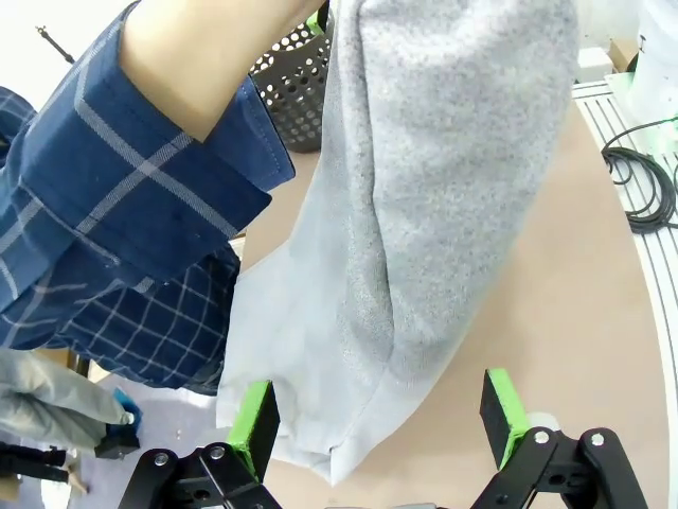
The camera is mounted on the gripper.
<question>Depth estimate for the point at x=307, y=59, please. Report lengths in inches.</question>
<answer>about 20 inches</answer>
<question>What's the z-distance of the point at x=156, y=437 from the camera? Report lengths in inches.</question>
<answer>about 64 inches</answer>
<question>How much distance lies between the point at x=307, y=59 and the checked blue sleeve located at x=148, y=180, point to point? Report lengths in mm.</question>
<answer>about 463 millimeters</answer>
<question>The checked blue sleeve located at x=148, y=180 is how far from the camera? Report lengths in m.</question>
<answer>about 0.13 meters</answer>
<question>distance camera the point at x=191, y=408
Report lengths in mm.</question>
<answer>about 1607 millimeters</answer>
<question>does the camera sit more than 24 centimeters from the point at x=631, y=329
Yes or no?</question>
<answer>yes</answer>
